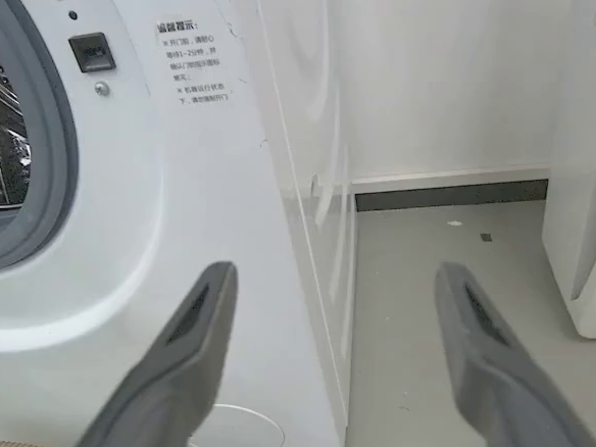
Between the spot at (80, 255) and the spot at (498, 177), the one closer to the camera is the spot at (80, 255).
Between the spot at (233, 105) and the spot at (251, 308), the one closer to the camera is the spot at (233, 105).
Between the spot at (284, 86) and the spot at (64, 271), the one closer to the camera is the spot at (284, 86).
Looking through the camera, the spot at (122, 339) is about 0.44 metres away.
